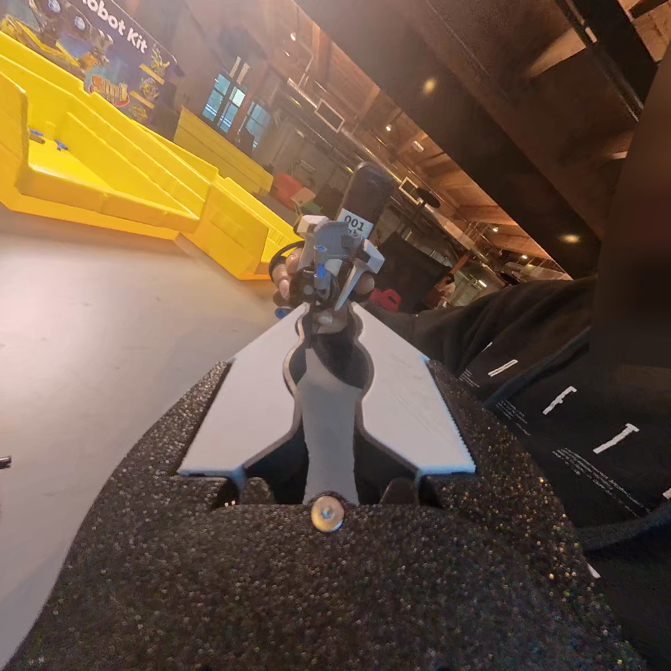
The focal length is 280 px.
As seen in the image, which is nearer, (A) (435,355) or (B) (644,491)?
(B) (644,491)

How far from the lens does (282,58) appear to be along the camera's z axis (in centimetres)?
455.1

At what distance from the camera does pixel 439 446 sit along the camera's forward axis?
0.225 ft

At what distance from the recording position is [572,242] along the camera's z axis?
4.080 m

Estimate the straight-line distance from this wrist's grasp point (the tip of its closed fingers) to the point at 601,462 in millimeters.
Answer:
222

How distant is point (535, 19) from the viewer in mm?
2557

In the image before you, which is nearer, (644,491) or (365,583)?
(365,583)

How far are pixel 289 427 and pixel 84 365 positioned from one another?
18.8 centimetres

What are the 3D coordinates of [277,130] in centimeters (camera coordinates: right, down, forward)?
(-101.8, -358.0, 492.5)

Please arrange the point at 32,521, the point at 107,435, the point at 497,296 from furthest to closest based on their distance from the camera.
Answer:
the point at 497,296 > the point at 107,435 > the point at 32,521

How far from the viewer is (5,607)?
96 millimetres

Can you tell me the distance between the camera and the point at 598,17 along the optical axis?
2.001m

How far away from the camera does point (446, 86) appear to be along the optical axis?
10.507 ft

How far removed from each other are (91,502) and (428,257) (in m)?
1.484

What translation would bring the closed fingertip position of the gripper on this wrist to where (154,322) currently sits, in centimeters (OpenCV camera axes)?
(-16.6, 0.2, 10.6)

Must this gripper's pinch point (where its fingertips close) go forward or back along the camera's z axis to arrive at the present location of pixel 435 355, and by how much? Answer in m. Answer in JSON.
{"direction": "forward", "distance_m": 0.285}

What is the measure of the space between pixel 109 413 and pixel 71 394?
0.89 inches

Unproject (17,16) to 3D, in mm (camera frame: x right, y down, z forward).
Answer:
(-412, -413, 365)

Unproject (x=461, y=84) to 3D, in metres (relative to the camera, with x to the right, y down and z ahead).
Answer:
(1.397, -2.780, 3.121)

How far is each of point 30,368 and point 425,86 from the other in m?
4.432

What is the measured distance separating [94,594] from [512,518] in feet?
0.245

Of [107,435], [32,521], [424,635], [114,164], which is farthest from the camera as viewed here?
[114,164]

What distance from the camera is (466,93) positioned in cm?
318.3

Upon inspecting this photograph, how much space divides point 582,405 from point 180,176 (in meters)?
0.560

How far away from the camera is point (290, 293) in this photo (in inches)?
6.94

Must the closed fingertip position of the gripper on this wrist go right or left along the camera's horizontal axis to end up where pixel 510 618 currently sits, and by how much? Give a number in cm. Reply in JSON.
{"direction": "right", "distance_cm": 2.5}
